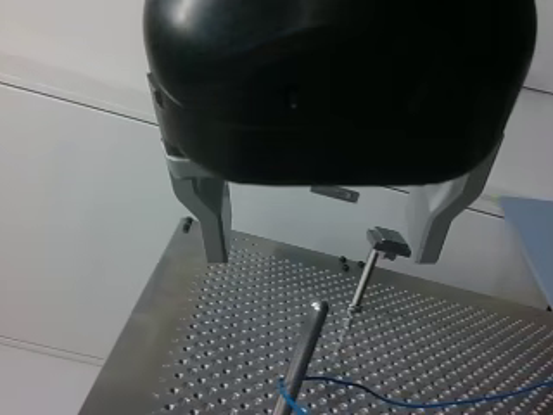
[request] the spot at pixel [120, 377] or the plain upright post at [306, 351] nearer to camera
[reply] The plain upright post at [306, 351].
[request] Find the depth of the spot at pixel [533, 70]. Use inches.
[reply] 54.8 in.
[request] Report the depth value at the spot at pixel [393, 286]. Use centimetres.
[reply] 76.5 cm.
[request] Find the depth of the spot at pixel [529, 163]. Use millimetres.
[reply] 1478 mm.
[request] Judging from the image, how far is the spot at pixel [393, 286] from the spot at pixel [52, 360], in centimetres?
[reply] 103.8 cm.
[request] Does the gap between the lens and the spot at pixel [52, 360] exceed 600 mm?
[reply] Yes.
